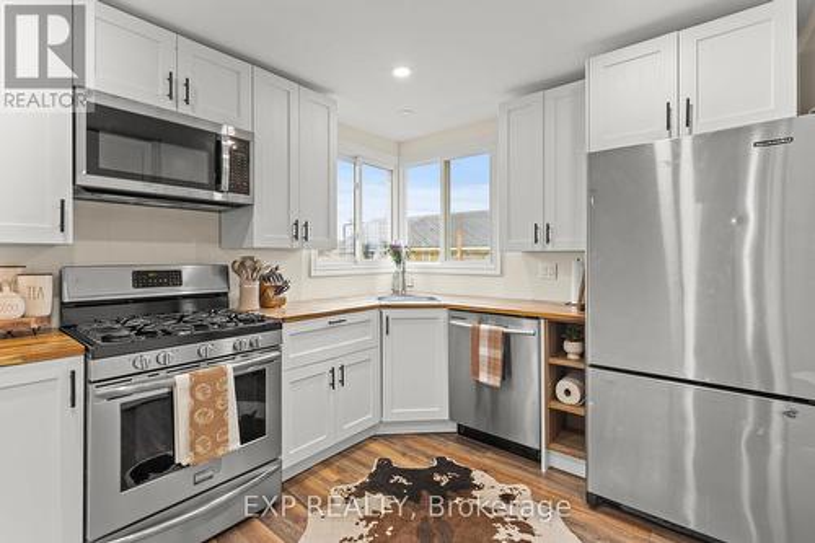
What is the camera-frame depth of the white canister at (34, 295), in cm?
189.0
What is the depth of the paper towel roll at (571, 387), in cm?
257.6
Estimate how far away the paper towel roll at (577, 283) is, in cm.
281.8
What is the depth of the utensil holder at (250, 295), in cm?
272.0
